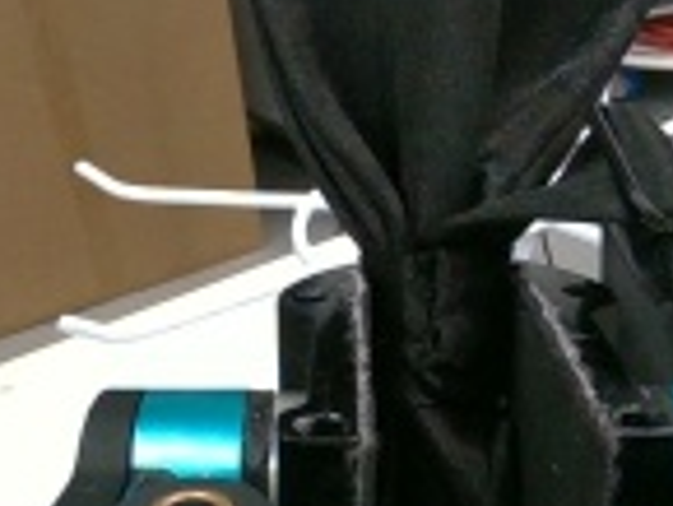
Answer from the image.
How far apart, point to point, are the spot at pixel x=359, y=2 and the spot at pixel x=642, y=313 (m)?
0.04
between the spot at pixel x=234, y=239 and the spot at pixel x=359, y=2 which is further from camera
spot at pixel x=234, y=239
Of the two, the spot at pixel x=642, y=313 and the spot at pixel x=122, y=308, which is closest to the camera?
spot at pixel x=642, y=313
the spot at pixel x=211, y=155 or the spot at pixel x=647, y=396 nearer to camera
spot at pixel x=647, y=396
What distance is the spot at pixel x=6, y=280 from the camera at (m)?
1.92
For the log: distance between the spot at pixel x=647, y=396 and the spot at pixel x=234, y=239 (m)?
2.10
